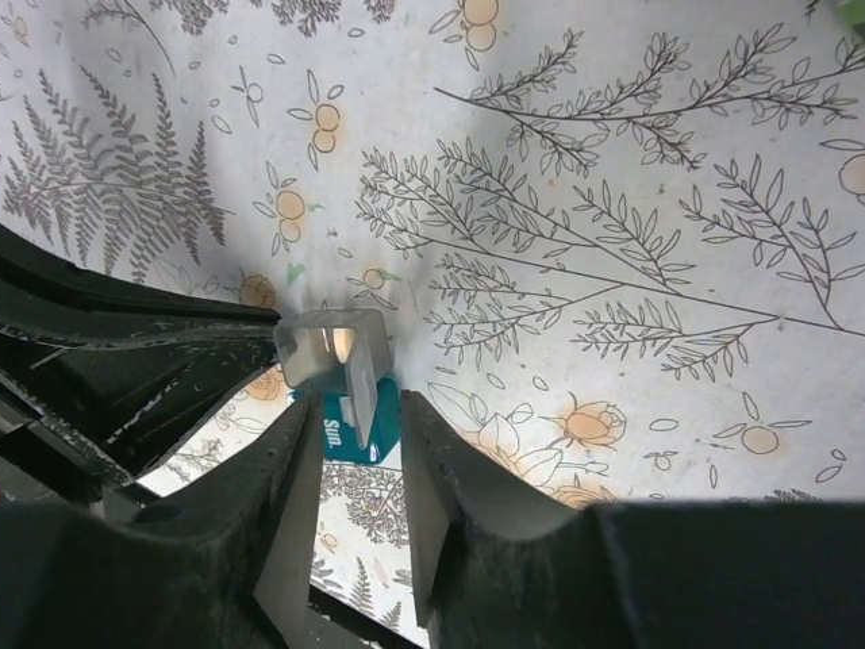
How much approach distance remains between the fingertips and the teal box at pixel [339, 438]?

Around 0.029 metres to go.

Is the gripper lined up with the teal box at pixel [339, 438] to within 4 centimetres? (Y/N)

N

